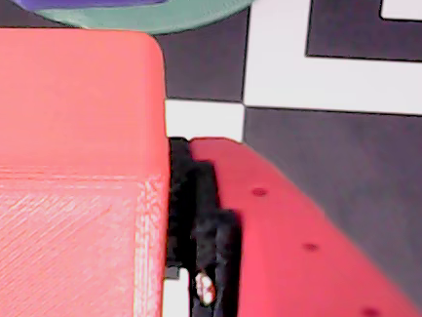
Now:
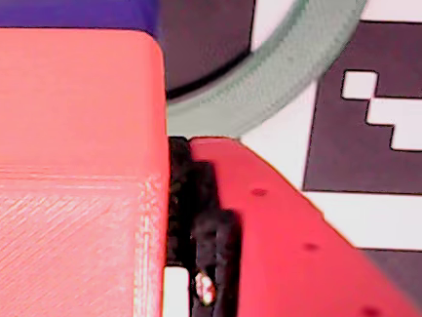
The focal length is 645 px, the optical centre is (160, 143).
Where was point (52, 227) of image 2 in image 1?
moved
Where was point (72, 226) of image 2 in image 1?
moved
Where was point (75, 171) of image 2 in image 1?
moved
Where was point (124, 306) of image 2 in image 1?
moved
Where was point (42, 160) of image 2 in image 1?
moved
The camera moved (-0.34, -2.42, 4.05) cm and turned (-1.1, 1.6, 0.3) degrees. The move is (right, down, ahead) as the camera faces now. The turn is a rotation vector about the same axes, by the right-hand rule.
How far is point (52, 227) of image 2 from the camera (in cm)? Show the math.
In image 1: it moved, so can't triangulate
Depth by eye ≈ 10.4 cm
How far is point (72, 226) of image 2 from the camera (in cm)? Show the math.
In image 1: it moved, so can't triangulate
Depth by eye ≈ 10.4 cm
